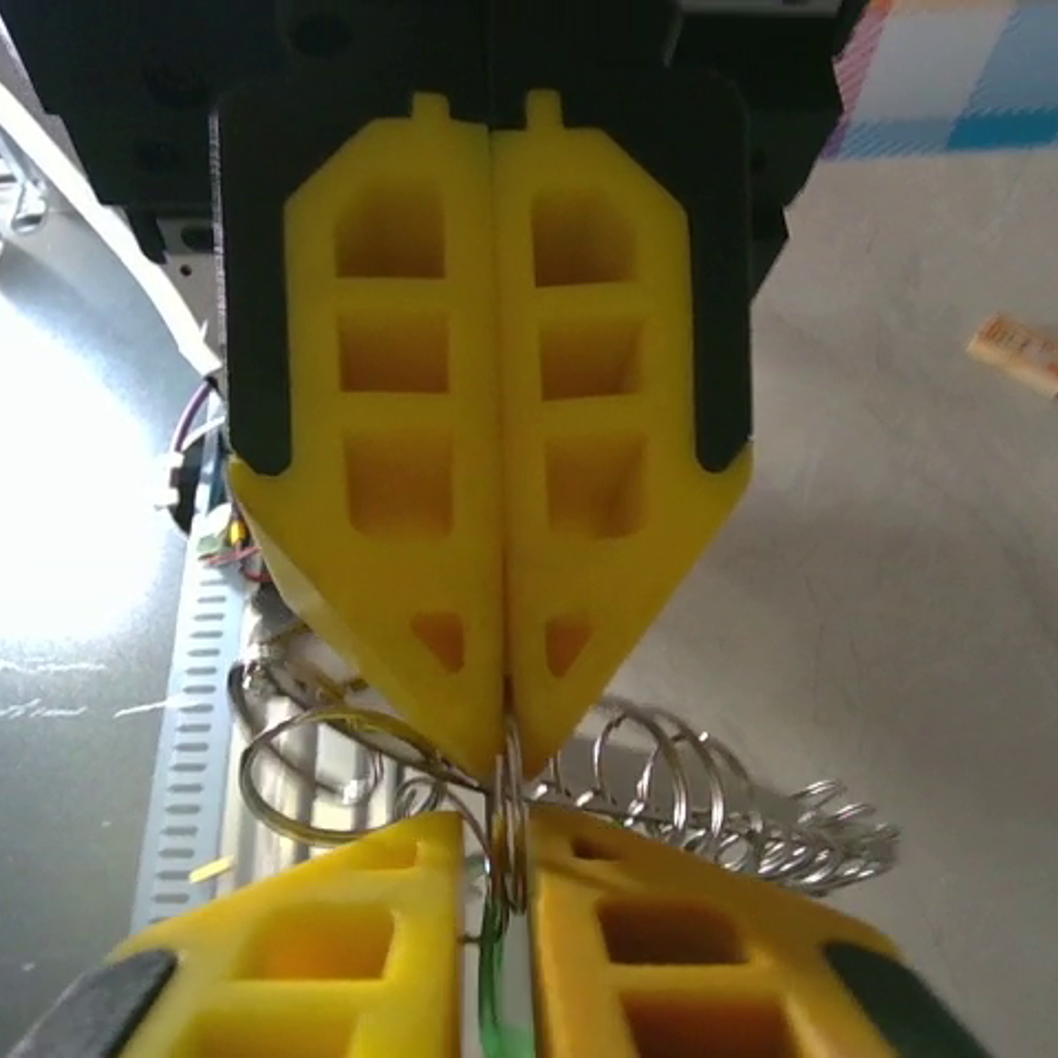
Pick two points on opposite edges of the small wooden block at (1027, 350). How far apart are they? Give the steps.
True size ≈ 3.6 cm
Edges: (1013, 377), (1039, 329)
Apparent size = √((1039 - 1013)² + (377 - 329)²) = 55 px
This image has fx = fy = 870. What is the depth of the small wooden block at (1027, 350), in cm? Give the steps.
Depth = focal length × true size / apparent size = 870 × 3.6 / 55 = 56.9 cm
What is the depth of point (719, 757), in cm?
45.3
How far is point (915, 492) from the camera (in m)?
0.518
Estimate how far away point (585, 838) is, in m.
0.082
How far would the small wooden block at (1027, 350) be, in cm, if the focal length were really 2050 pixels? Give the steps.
Depth = focal length × true size / apparent size = 2050 × 3.6 / 55 = 134.2 cm
